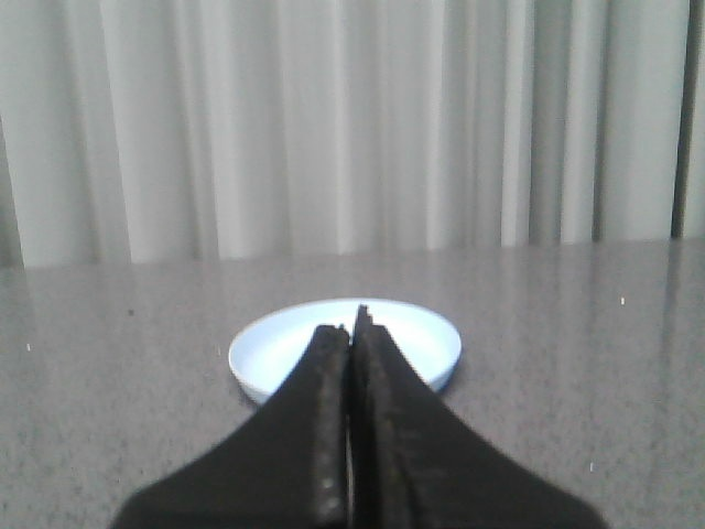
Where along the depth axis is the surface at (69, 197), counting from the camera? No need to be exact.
~76 cm.

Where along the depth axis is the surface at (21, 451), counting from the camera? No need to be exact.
~34 cm.

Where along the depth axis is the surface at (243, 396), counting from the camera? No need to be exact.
~40 cm.

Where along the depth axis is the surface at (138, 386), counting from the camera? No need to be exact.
~42 cm.

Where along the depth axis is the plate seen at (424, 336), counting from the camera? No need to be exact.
~46 cm.

